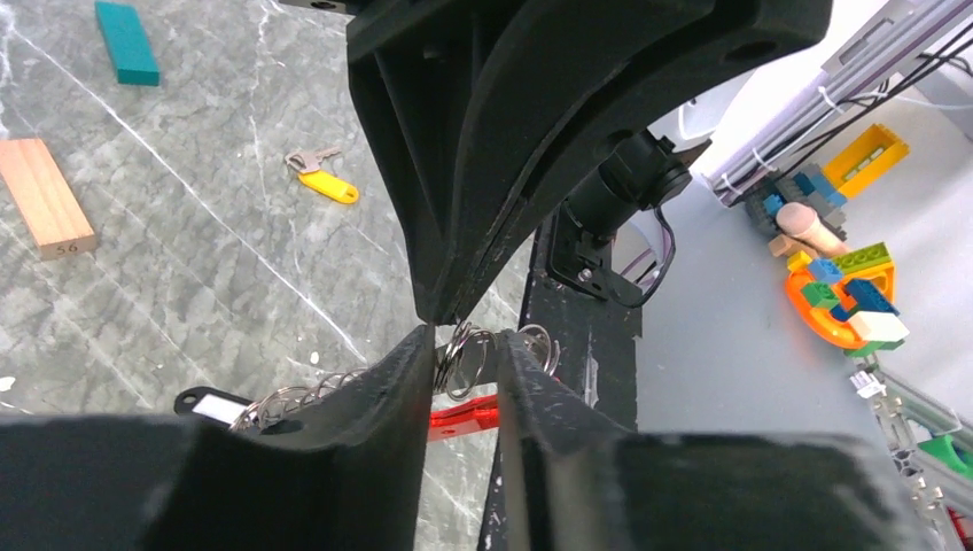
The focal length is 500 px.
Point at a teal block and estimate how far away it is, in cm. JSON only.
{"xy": [125, 40], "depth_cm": 36.1}
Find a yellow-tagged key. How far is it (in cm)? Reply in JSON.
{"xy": [325, 184], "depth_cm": 38.8}
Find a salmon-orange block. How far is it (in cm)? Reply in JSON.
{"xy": [44, 195], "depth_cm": 27.1}
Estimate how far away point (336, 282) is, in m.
0.348
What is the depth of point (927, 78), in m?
0.610
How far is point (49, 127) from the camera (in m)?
0.309
